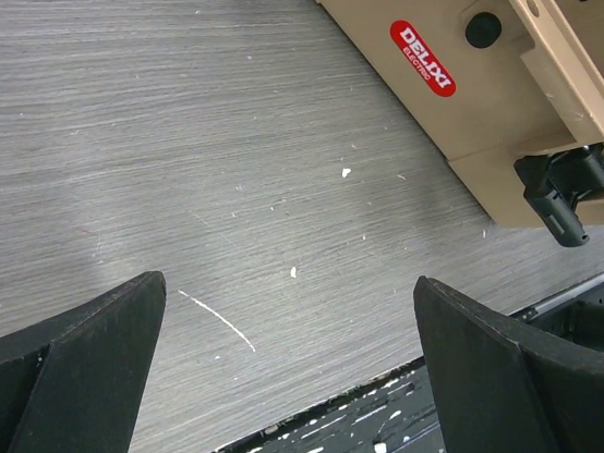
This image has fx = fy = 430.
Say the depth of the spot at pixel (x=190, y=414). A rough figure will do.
The spot at pixel (x=190, y=414) sits about 0.31 metres away.
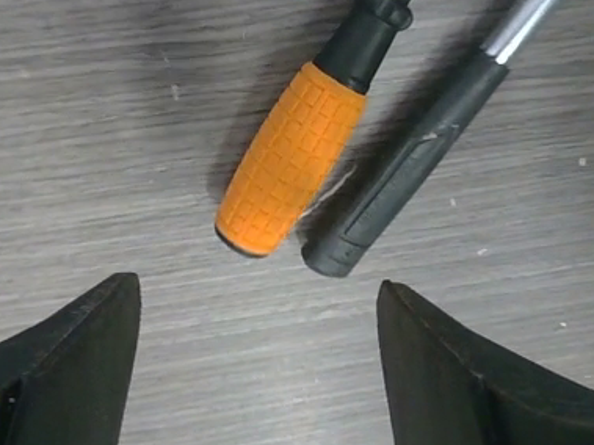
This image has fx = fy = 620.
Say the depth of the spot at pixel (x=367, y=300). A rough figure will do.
The spot at pixel (x=367, y=300) sits about 0.22 metres away.
